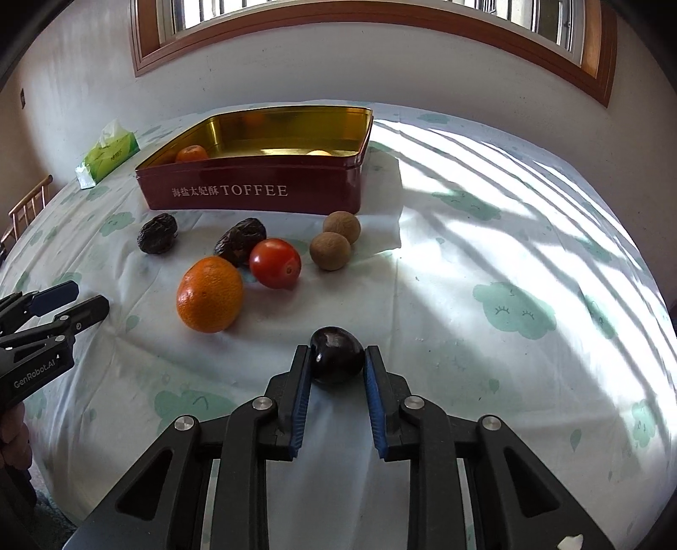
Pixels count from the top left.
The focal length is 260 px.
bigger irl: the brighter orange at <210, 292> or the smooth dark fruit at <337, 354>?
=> The brighter orange.
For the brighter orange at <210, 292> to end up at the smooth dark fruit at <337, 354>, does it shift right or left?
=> Right.
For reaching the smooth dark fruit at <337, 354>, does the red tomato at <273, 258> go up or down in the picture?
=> Down.
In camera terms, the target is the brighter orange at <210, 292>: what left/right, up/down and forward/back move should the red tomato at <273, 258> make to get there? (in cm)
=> Left: 2.7 cm, down: 1.8 cm, back: 2.4 cm.
